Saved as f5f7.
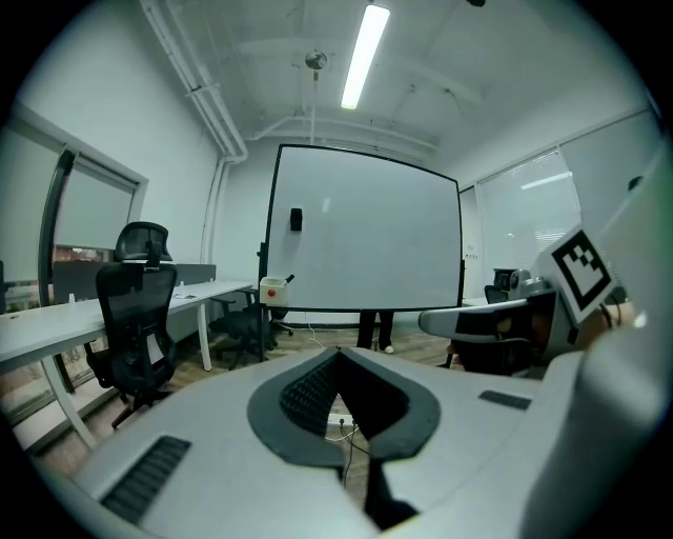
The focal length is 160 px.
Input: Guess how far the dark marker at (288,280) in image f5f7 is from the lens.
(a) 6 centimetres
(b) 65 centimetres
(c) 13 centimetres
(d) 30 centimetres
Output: b
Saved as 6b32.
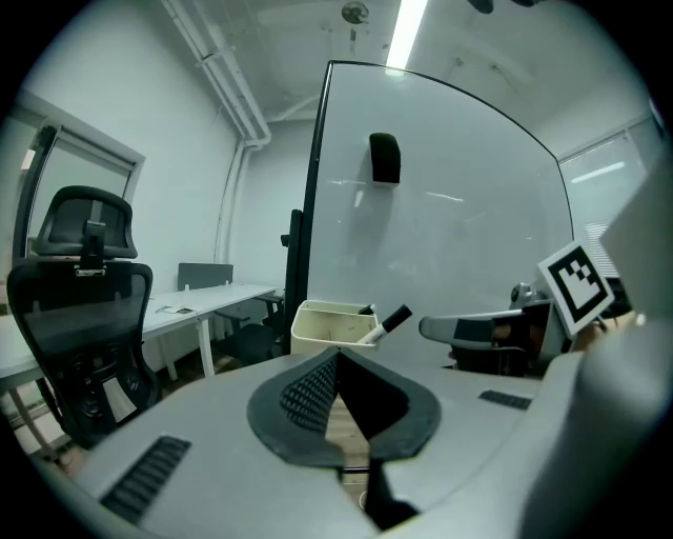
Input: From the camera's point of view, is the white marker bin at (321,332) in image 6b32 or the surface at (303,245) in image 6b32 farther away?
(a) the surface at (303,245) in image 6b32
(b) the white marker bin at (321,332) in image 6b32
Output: a
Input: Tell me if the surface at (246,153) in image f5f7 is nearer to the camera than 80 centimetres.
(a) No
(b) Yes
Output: a
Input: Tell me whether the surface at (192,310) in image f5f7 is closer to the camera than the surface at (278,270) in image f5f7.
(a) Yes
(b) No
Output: b
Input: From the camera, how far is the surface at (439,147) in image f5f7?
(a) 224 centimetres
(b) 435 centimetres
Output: a
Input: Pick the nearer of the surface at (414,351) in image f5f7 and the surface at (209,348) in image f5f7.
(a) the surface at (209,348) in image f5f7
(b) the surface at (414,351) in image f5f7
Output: a
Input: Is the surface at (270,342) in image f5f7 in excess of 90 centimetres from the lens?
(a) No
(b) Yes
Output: b
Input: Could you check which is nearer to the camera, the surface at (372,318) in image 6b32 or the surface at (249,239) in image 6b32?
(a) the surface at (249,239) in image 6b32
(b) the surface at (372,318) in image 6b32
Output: b
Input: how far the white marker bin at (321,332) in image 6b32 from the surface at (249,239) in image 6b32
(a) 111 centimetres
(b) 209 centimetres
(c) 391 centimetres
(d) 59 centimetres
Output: b
